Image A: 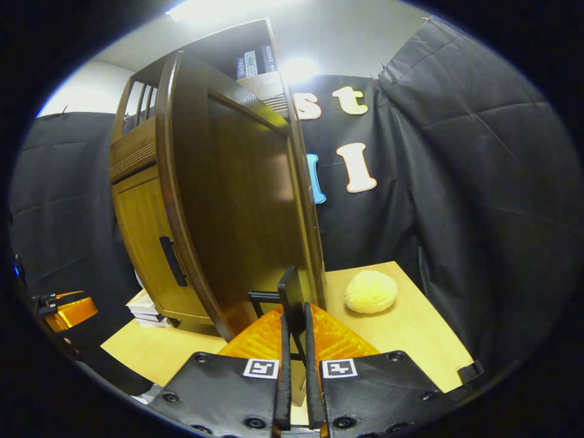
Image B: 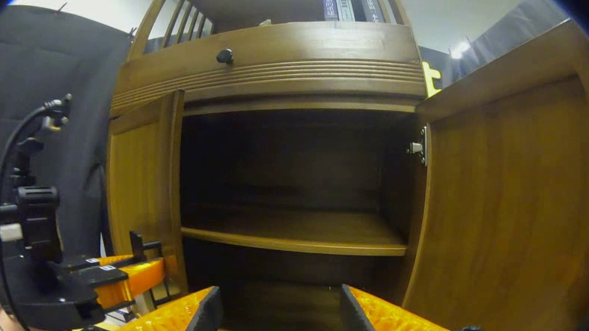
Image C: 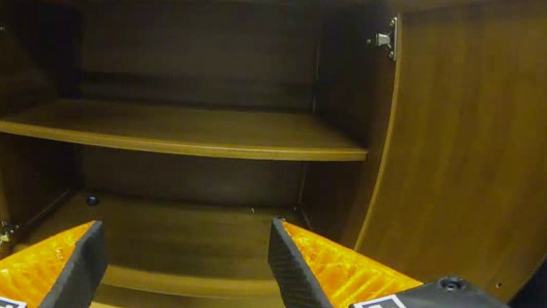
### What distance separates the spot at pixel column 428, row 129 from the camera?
30.8 centimeters

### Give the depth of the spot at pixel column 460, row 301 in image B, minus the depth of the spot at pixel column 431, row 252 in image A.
-60.6 centimeters

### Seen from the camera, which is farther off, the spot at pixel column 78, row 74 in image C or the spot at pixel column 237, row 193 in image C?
The spot at pixel column 237, row 193 in image C

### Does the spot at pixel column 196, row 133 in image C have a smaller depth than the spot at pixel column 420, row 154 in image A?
Yes

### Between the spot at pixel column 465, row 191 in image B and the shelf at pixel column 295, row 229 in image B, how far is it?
30.0 centimeters

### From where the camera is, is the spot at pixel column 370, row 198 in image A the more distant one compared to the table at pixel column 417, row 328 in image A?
Yes

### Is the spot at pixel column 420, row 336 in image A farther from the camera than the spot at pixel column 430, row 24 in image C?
Yes

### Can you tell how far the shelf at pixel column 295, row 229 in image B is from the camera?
41.2 centimeters

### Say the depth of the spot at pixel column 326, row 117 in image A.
97.2 centimeters

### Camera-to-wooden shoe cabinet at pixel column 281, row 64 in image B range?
31.3 centimeters

